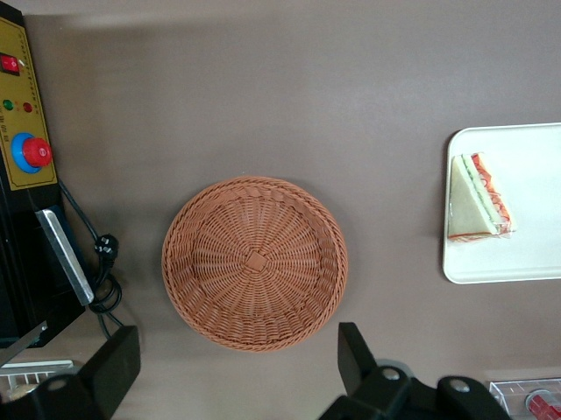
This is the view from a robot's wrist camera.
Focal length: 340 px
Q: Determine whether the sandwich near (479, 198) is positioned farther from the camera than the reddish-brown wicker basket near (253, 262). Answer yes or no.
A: no
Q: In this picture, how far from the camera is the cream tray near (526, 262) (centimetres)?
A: approx. 58.8 cm
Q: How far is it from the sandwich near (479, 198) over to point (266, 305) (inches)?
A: approx. 15.0 in
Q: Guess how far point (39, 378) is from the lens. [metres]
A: approx. 0.633 m
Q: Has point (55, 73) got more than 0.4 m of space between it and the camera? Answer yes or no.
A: yes
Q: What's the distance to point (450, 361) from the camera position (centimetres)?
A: approx. 63.1 cm
